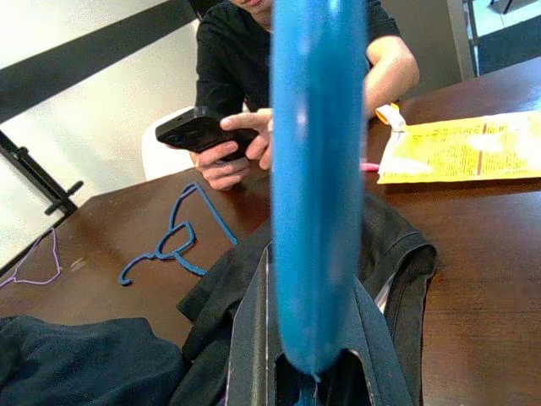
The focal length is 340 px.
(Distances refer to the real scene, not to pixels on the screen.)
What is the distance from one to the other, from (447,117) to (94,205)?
0.90m

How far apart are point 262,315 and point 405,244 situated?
23.2 centimetres

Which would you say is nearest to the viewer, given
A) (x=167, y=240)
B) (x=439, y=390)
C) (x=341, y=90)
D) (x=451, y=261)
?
(x=341, y=90)

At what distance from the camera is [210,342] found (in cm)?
29.7

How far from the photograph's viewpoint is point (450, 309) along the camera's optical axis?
9.72 inches

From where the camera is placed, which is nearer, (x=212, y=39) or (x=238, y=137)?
(x=238, y=137)

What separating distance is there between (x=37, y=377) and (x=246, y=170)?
0.35 m

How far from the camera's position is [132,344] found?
0.29m

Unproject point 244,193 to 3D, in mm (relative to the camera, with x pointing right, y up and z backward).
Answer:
(-42, 8, -558)

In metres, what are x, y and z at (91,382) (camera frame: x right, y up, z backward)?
(-0.128, -0.132, -0.245)

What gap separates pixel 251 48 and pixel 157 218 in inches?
16.77

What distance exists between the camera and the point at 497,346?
217mm

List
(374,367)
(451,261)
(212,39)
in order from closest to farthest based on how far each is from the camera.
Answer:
(374,367), (451,261), (212,39)

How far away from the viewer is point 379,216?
0.31 metres

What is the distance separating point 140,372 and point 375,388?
0.864 ft

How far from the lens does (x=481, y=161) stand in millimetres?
341

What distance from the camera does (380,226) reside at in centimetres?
30.4

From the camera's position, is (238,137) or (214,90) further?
(214,90)

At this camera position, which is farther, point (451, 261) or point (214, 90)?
point (214, 90)

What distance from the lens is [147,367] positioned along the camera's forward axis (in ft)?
0.91

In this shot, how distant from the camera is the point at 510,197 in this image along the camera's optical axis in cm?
30.0

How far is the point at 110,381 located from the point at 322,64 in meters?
0.29

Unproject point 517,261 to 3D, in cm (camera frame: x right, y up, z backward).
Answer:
(18.3, -4.7, -25.3)
